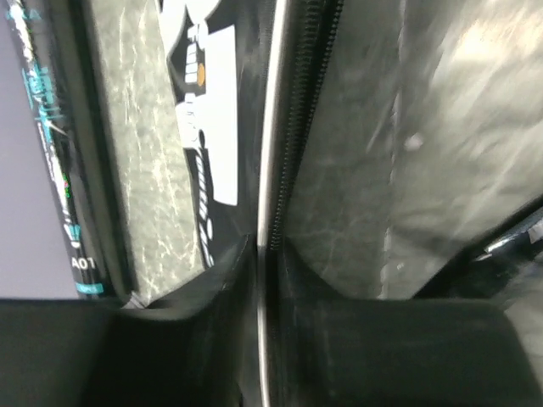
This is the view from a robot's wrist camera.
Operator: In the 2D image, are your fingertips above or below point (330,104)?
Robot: Below.
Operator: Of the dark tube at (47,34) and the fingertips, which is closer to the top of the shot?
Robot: The dark tube at (47,34).
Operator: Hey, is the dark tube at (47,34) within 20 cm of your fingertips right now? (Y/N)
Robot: N.
